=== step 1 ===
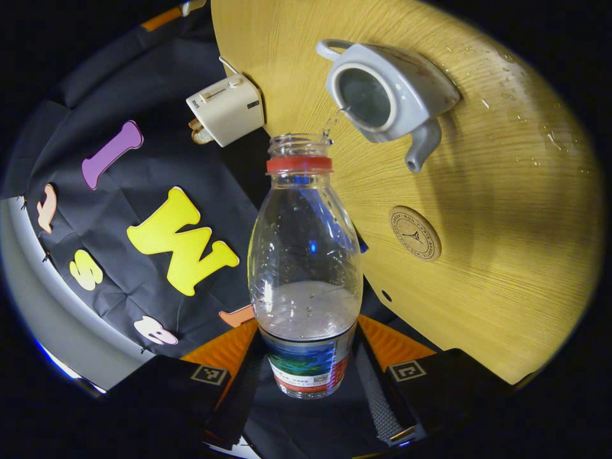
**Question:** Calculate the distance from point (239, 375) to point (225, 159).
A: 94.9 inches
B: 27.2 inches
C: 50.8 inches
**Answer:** B: 27.2 inches

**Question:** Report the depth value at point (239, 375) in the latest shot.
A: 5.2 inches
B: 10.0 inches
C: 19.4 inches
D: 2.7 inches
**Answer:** D: 2.7 inches

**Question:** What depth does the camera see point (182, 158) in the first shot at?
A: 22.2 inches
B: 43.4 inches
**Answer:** A: 22.2 inches

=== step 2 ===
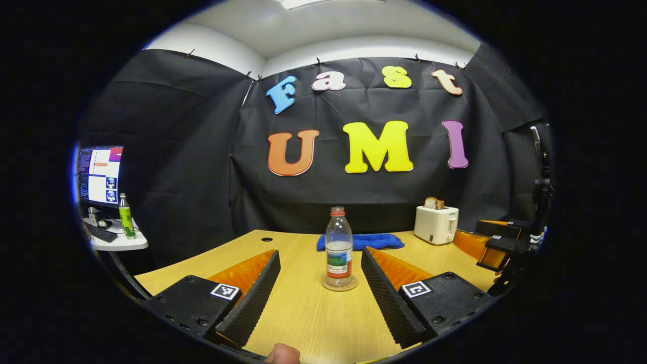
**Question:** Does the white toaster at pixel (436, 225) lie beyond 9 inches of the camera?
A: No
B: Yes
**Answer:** B: Yes

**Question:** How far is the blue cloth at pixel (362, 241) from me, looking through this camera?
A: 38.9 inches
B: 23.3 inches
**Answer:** B: 23.3 inches

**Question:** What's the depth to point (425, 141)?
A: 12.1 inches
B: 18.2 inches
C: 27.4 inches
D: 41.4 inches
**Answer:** C: 27.4 inches

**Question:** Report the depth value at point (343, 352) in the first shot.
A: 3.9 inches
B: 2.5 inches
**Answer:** A: 3.9 inches

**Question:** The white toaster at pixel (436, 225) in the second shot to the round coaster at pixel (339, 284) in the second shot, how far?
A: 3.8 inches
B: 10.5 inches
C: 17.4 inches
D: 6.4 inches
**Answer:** C: 17.4 inches

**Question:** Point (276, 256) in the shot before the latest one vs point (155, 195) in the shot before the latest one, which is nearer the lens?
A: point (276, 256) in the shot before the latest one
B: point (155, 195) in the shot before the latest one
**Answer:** A: point (276, 256) in the shot before the latest one

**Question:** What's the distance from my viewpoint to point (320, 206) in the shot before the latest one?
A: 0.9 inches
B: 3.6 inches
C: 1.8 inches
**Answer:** B: 3.6 inches

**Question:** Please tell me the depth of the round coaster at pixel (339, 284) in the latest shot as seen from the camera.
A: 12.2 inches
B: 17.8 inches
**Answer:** A: 12.2 inches

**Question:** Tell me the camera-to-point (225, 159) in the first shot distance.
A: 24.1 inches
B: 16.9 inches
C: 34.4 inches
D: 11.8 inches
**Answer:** A: 24.1 inches

